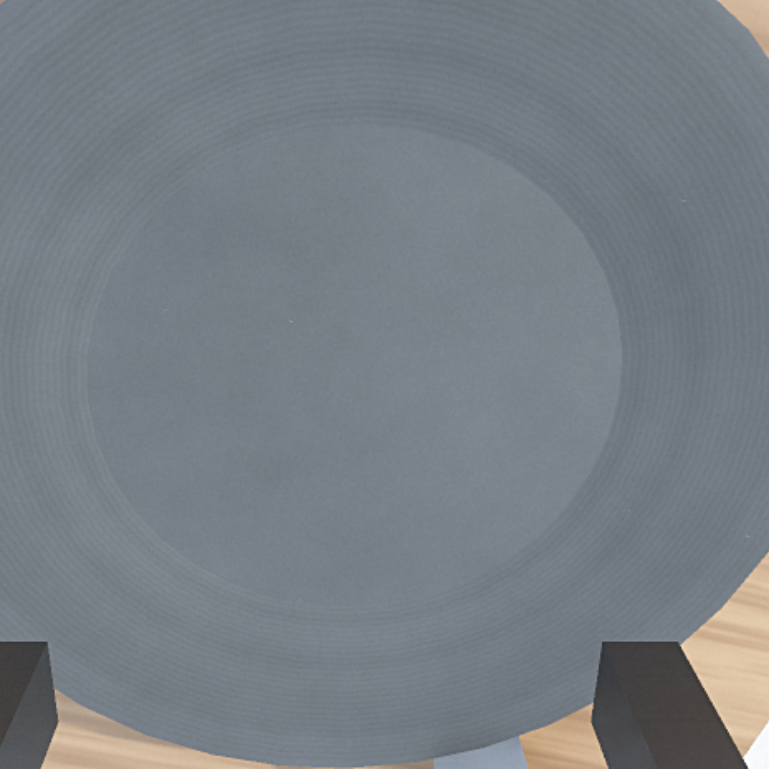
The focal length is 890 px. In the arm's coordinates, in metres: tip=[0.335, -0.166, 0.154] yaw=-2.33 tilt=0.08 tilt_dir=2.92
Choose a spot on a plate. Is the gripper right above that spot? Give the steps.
Plate: pixel (348, 343)
Going straight down, the gripper lands at: (309, 365)
Error right in the image ~ 0.011 m
Error up in the image ~ 0.006 m
Image right, in the arm's axes = (cos(yaw), sin(yaw)) = (cos(-2.33), sin(-2.33)) = (-0.688, -0.725)
Image up, in the arm's axes = (-sin(yaw), cos(yaw)) = (0.725, -0.688)
Move = error right * image right + error up * image up = 0.011 * (-0.688, -0.725) + 0.006 * (0.725, -0.688) = (-0.003, -0.012) m
Target = tip + move = (0.335, -0.166) + (-0.003, -0.012) = (0.332, -0.178) m
Distance to move = sqrt((-0.003)**2 + (-0.012)**2) = 0.012 m
Lined up (within 0.02 m)? 0.012 < 0.02, so yes
